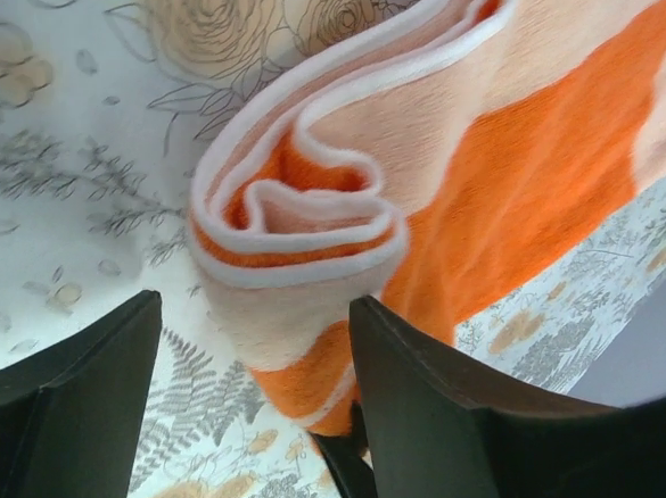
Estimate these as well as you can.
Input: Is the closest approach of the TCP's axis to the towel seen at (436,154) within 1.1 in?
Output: Nope
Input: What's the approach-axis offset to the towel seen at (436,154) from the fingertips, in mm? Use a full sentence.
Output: The forward offset of the towel seen at (436,154) from the gripper's fingertips along the approach axis is 39 mm.
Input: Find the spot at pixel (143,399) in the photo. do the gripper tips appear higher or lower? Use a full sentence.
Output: The gripper tips are higher in the photo.
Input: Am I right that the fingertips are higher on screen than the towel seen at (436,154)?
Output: Nope.
